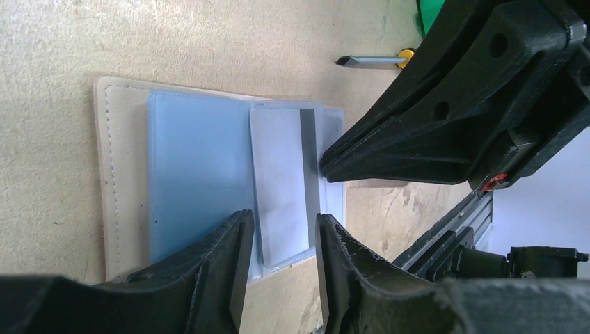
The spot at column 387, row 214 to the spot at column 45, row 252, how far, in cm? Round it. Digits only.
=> 26
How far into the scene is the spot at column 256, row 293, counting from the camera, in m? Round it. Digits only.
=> 0.17
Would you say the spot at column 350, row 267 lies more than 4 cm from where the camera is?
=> Yes
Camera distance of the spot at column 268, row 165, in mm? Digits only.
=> 164
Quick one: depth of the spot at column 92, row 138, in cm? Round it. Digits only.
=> 11
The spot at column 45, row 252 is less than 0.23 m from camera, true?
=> Yes
